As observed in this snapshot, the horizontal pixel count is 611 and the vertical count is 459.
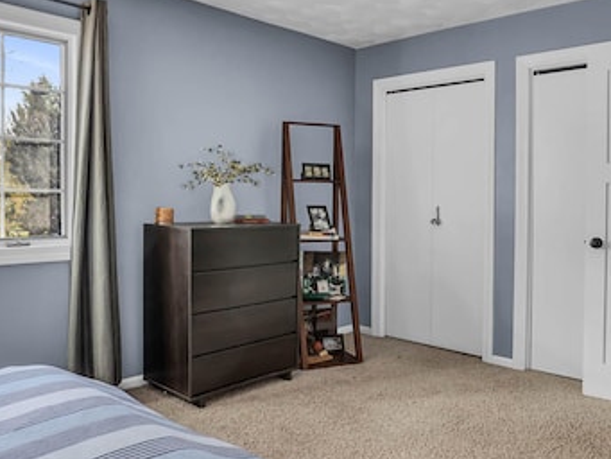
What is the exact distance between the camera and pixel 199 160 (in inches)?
154

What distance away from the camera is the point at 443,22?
422 cm

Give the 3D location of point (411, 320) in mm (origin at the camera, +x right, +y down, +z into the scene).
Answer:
(854, 725, 4760)

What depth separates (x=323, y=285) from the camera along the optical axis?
167 inches

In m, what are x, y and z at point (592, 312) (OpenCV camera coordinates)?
(1.66, 0.48, 3.38)

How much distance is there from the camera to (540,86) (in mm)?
3928

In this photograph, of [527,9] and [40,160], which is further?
[527,9]

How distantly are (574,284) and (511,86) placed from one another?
1.38m

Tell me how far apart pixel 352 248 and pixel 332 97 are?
124cm

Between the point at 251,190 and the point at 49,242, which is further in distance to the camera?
the point at 251,190

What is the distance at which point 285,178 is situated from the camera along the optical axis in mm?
4268

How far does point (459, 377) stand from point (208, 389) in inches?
63.5

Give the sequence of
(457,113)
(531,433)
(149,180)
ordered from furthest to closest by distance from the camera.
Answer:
1. (457,113)
2. (149,180)
3. (531,433)

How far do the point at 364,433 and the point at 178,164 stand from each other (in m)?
2.00

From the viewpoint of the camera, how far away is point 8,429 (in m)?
1.40

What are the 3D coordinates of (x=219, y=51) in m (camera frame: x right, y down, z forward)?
(-0.57, -1.19, 4.00)

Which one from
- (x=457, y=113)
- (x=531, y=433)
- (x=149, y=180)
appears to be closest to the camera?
(x=531, y=433)

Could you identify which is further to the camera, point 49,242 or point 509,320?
point 509,320

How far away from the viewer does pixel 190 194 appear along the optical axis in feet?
12.8

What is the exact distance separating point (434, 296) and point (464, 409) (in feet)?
4.67

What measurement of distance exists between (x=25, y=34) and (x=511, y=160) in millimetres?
3060

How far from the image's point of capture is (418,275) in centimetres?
469

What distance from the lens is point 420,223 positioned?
4.64 metres
